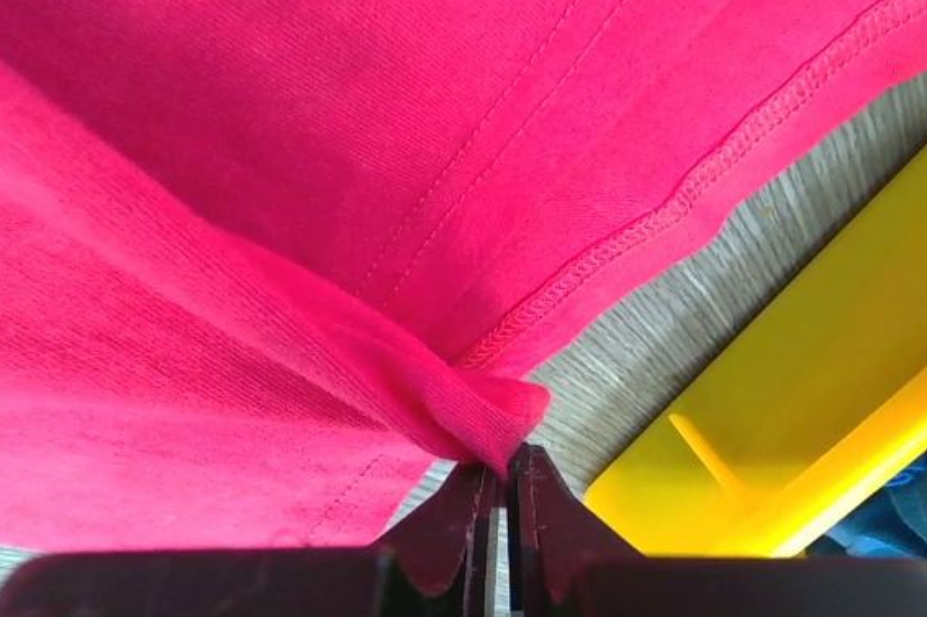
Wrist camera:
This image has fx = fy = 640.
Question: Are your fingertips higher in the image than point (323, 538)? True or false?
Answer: true

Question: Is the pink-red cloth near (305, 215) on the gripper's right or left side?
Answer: left

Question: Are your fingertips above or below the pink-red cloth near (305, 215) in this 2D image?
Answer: below

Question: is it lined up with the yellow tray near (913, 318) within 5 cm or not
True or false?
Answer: false

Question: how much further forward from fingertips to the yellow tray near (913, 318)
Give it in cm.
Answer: 3.1 cm

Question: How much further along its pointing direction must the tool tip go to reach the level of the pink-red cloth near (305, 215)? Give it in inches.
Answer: 0.4 in

